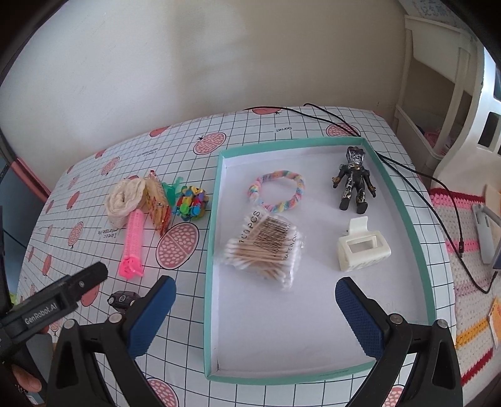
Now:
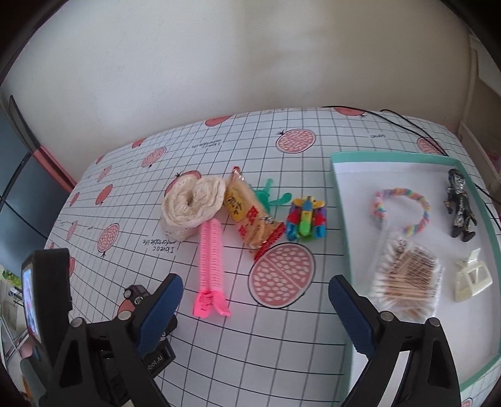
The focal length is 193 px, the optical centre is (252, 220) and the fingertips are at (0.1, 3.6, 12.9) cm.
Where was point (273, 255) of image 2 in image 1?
[173, 231]
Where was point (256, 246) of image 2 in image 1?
[159, 226]
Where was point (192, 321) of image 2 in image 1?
[123, 283]
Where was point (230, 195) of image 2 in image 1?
[146, 191]
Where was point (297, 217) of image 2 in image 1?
[181, 201]
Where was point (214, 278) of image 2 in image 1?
[133, 248]
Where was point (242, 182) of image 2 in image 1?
[154, 181]
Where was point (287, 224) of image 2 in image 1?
[175, 207]
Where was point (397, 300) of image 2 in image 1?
[251, 261]
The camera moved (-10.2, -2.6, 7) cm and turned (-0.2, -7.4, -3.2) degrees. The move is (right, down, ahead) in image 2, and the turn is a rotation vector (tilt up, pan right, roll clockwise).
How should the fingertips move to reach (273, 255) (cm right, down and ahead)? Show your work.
In image 1: (173, 231)
Lens distortion: too large to triangulate
Estimated depth ≈ 20.1 cm
Right of the camera = (x - centre x) · depth / focal length = (273 - 252) · 20.1 / 193 = 2.2 cm
Down from the camera = (y - centre y) · depth / focal length = (255 - 220) · 20.1 / 193 = 3.6 cm
Offset = (right, down, depth) - fingertips = (2.2, 3.6, 20.1) - (0.1, 3.6, 12.9) = (2.1, 0.0, 7.2) cm
Between the fingers? no
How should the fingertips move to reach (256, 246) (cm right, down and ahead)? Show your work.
In image 1: (159, 226)
Lens distortion: too large to triangulate
Estimated depth ≈ 19.2 cm
Right of the camera ≈ 0.5 cm
Down from the camera ≈ 2.7 cm
Offset = (right, down, depth) - fingertips = (0.5, 2.7, 19.2) - (0.1, 3.6, 12.9) = (0.4, -0.9, 6.3) cm
Between the fingers? no
